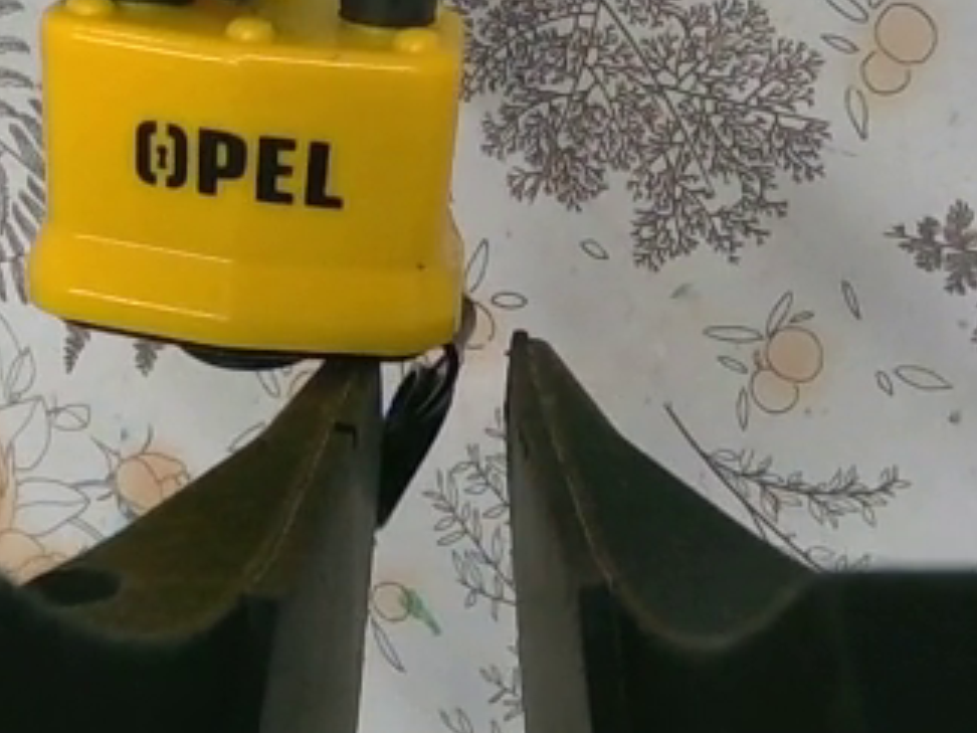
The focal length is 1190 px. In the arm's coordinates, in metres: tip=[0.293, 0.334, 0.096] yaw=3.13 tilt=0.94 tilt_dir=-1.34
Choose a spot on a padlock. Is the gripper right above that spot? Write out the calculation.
Padlock: at (248, 155)
Spot straight below the gripper: (581, 326)
Error right in the image ≈ -0.008 m
Error up in the image ≈ 0.024 m
Image right, in the arm's axes = (cos(yaw), sin(yaw)) = (cos(3.13), sin(3.13)) = (-1.000, 0.012)
Image up, in the arm's axes = (-sin(yaw), cos(yaw)) = (-0.012, -1.000)
Move = error right · image right + error up · image up = -0.008 · (-1.000, 0.012) + 0.024 · (-0.012, -1.000) = (0.008, -0.024) m
Target = tip + move = (0.293, 0.334) + (0.008, -0.024) = (0.301, 0.310) m
Length of the move = √(0.008² + (-0.024)²) = 0.025 m
Lined up (within 0.02 m)? 0.025 ≥ 0.02, so no
